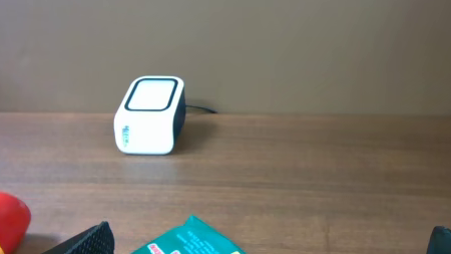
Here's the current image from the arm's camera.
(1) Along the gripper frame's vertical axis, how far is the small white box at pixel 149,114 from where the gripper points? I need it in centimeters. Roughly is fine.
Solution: down by 12
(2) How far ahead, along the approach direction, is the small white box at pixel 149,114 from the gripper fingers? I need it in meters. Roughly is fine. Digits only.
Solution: 0.37
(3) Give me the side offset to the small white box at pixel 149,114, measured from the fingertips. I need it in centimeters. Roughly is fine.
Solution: left by 18
